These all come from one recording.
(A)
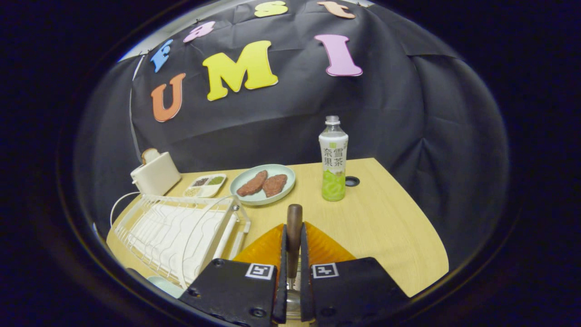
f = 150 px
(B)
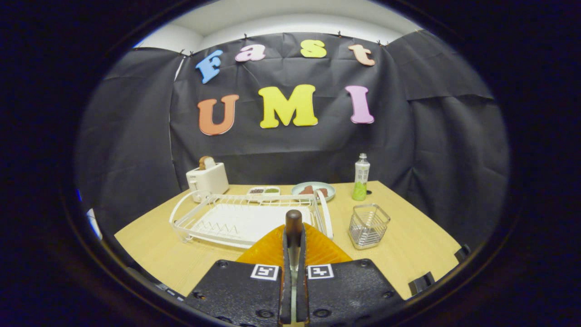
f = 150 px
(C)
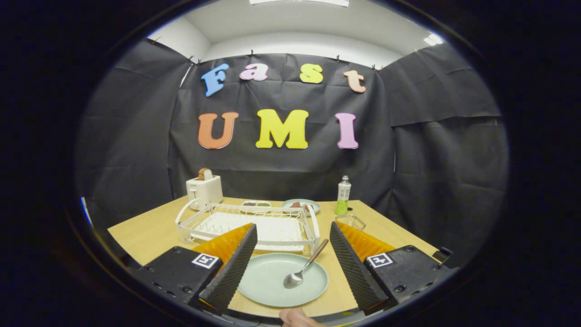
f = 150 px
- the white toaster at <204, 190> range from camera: 0.54 meters.
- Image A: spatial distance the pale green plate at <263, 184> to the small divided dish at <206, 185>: 0.24 meters.
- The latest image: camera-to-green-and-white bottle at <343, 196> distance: 0.62 meters.
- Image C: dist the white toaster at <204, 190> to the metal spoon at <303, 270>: 0.53 meters.
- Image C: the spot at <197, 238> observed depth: 0.31 meters.
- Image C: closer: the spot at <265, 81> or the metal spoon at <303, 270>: The metal spoon at <303, 270>.
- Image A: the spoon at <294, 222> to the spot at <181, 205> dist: 0.43 meters.
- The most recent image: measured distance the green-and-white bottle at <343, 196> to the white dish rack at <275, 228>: 0.34 meters.
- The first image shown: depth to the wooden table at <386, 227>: 0.23 meters.
